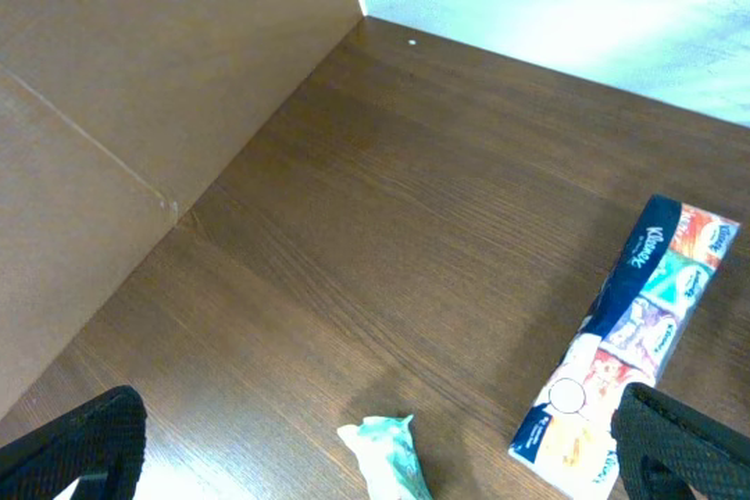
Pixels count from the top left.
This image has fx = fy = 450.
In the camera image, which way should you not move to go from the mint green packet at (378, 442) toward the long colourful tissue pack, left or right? left
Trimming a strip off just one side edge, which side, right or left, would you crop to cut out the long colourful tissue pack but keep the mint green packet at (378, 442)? right
